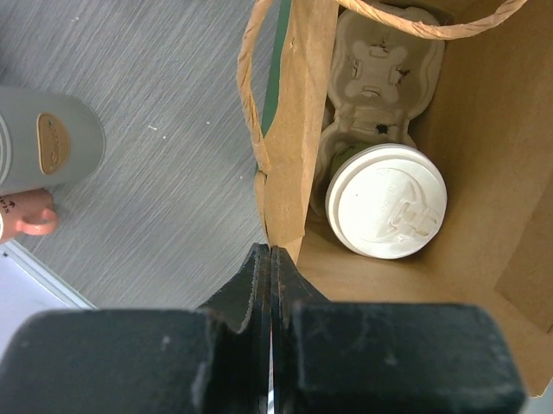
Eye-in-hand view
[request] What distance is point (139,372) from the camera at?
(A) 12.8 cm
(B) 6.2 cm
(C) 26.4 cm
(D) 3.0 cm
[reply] (D)
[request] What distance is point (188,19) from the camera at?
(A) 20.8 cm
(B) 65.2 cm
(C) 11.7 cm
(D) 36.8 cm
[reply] (D)
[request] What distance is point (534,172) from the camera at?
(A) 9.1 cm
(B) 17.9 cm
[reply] (B)
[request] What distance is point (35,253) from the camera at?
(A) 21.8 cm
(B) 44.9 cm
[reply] (B)
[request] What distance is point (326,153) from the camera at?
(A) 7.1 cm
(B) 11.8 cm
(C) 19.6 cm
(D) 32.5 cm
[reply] (D)
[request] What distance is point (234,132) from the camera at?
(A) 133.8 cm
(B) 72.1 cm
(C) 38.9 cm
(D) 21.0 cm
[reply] (C)
